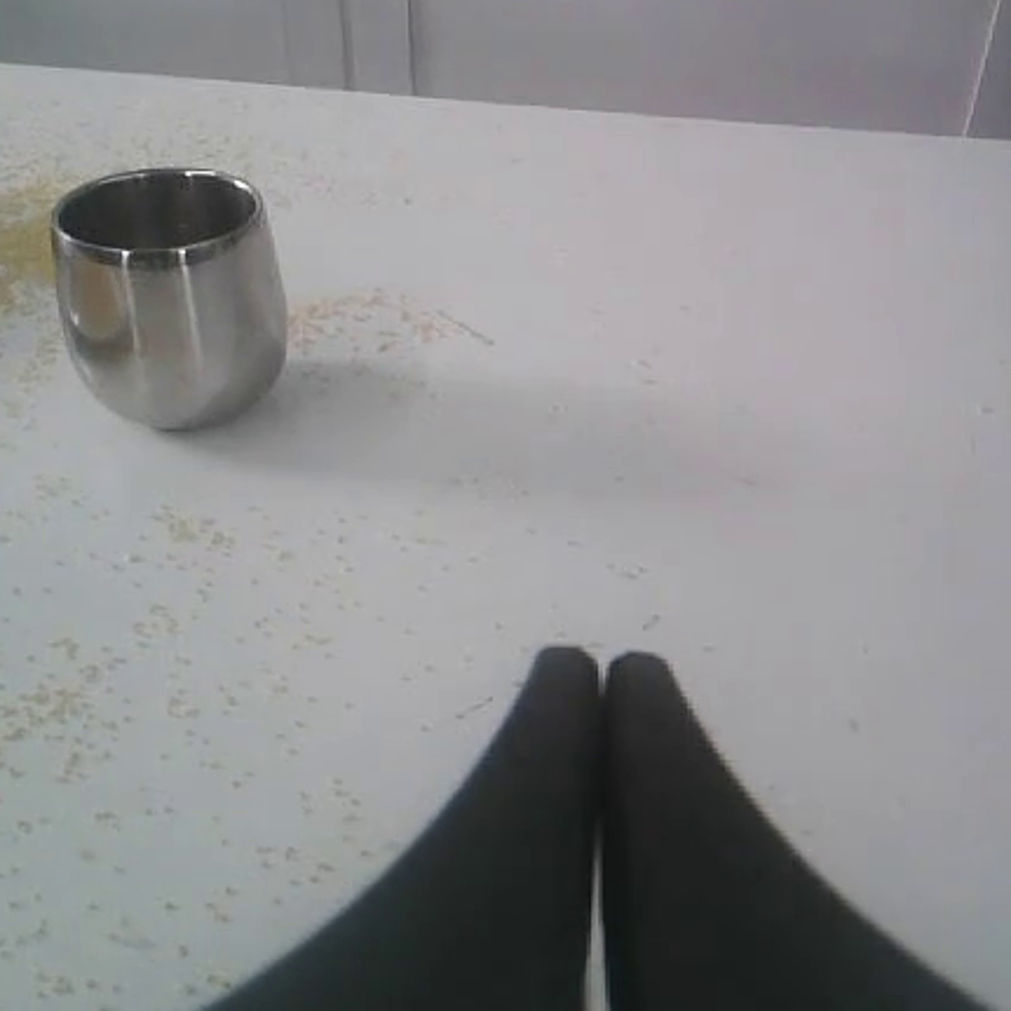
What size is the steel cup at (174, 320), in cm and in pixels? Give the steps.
Real size ~ 9.6 cm
Edge pixels: (152, 170), (190, 430)
Size in pixels = sqrt((190 - 152)**2 + (430 - 170)**2) = 263 px
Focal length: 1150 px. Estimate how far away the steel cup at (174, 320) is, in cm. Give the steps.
Distance = focal length * real size / size in pixels = 1150 * 9.6 / 263 = 42.0 cm
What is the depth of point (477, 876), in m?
0.076
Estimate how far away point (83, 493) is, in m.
0.405
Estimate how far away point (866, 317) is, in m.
0.519
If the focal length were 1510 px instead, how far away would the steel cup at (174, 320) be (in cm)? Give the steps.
Distance = focal length * real size / size in pixels = 1510 * 9.6 / 263 = 55.1 cm
